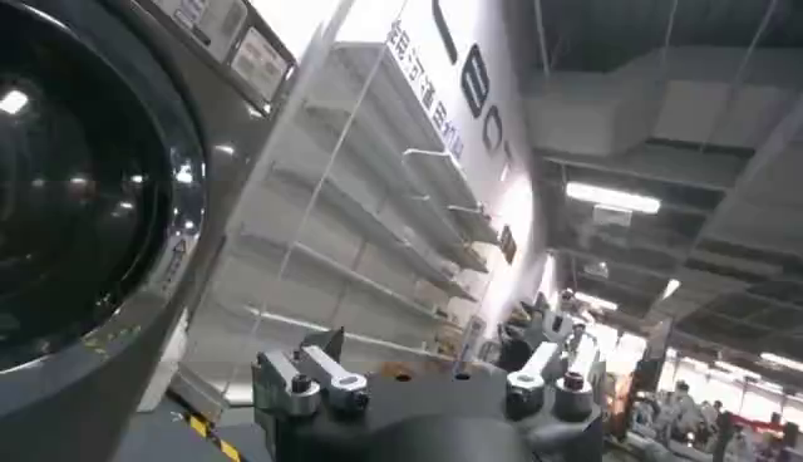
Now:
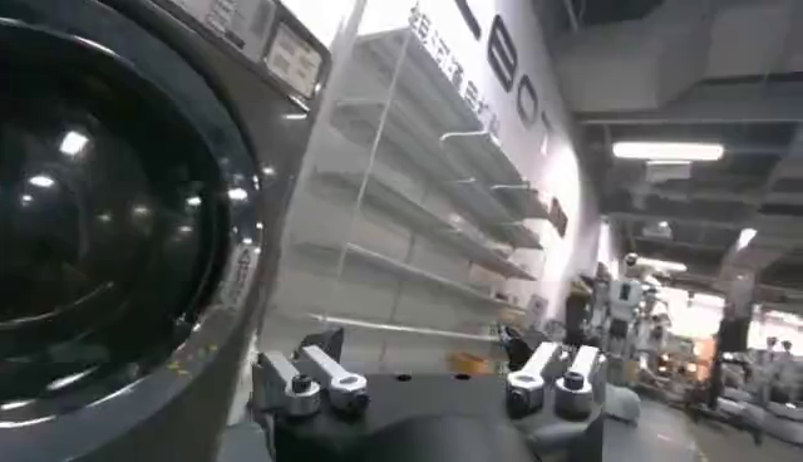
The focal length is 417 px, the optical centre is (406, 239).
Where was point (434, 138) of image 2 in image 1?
[397, 152]
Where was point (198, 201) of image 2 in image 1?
[142, 181]
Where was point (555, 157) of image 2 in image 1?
[512, 187]
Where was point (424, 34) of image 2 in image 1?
[402, 50]
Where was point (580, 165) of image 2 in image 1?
[534, 198]
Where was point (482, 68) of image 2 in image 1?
[454, 92]
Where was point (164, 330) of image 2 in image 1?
[84, 308]
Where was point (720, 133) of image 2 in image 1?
[660, 190]
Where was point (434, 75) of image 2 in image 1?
[405, 92]
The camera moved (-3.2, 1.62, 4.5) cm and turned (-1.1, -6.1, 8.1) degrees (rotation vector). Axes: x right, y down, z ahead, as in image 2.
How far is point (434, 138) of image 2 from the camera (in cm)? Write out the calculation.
Same point in image 1: (397, 152)
Lens distortion: small
Without the rotation = (397, 152) rotated by (1.1, 6.1, -8.1) degrees = (429, 142)
Parallax in x = 429 - 434 = -5 px, too small to triangulate
Depth: about 237.2 cm
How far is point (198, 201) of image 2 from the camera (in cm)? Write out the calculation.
Same point in image 1: (142, 181)
Lens distortion: small
Without the rotation = (142, 181) rotated by (1.1, 6.1, -8.1) degrees = (194, 209)
Parallax in y = 209 - 201 = 8 px, too small to triangulate
Depth: about 65.0 cm
